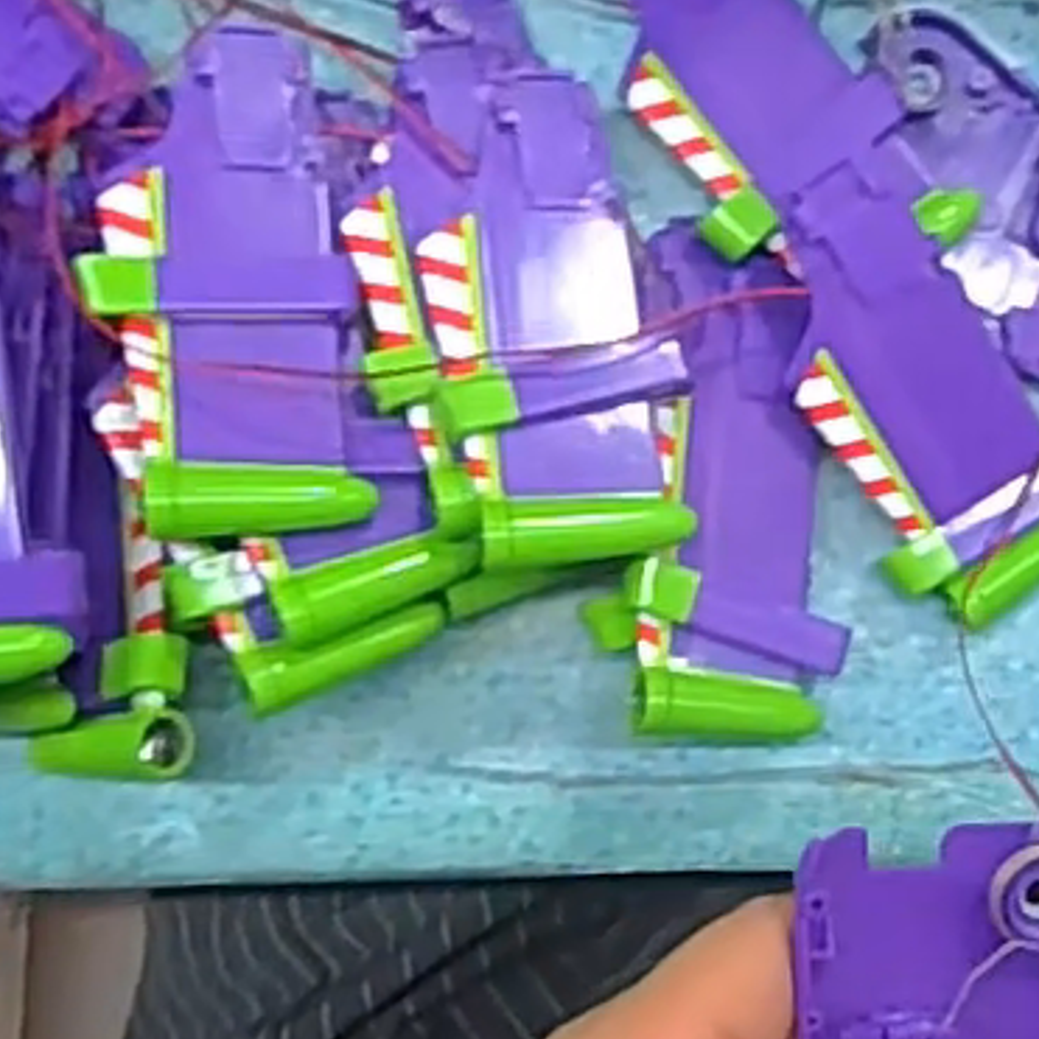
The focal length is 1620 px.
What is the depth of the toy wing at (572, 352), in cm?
29.2
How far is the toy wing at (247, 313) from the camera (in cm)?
28.1
